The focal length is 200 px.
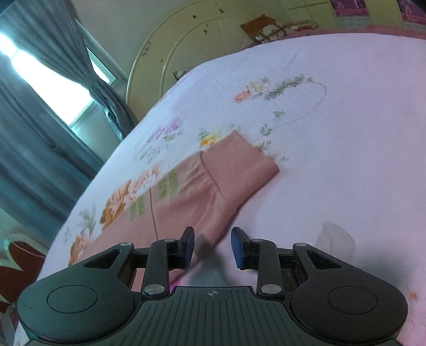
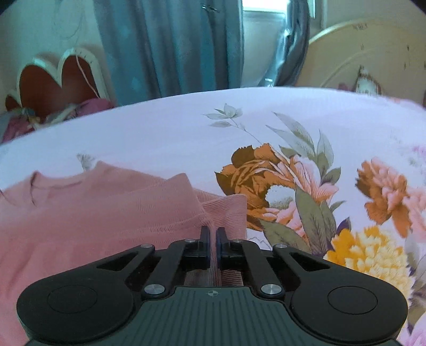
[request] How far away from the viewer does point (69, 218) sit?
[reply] 163 mm
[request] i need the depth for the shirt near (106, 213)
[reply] 162 mm
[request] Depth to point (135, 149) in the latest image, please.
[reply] 251 mm
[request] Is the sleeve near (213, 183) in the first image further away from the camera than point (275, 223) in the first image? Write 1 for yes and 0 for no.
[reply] 1
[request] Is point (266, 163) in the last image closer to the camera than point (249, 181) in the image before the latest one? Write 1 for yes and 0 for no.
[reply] 0
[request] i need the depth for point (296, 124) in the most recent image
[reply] 257 mm
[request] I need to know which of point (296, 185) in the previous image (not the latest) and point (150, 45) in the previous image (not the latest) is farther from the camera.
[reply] point (150, 45) in the previous image (not the latest)
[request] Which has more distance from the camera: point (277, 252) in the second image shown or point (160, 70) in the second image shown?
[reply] point (160, 70) in the second image shown
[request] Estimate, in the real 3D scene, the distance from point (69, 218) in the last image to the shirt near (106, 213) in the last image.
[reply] 53 mm
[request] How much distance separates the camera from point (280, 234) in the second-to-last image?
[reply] 123 mm
